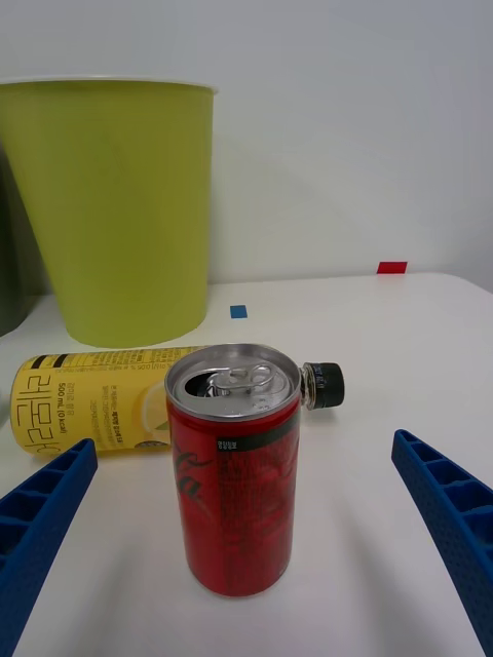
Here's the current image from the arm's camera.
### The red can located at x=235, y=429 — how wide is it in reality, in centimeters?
4.8 cm

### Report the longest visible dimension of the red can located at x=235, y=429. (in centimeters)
11.2 cm

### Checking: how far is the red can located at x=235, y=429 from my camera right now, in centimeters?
13.7 cm

